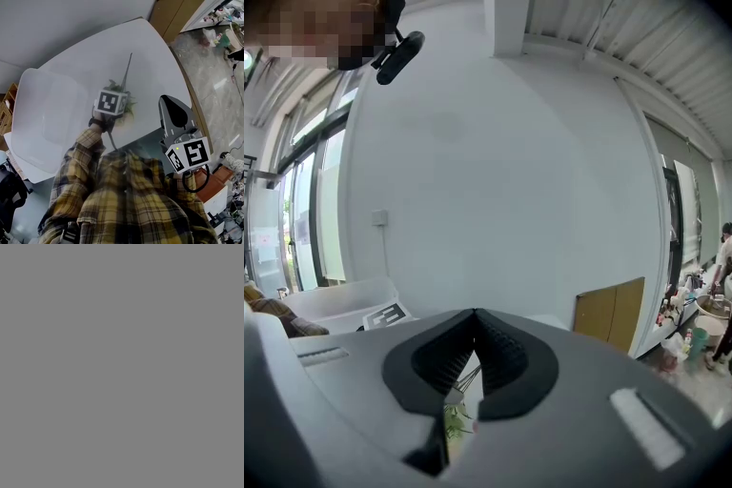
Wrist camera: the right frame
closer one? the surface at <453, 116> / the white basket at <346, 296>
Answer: the white basket at <346, 296>
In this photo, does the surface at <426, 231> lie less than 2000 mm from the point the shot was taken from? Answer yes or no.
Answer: yes
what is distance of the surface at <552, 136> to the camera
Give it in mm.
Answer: 640 mm
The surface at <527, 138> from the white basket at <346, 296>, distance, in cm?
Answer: 105 cm
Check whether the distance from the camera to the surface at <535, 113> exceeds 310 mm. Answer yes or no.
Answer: yes
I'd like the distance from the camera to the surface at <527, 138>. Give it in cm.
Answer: 64 cm
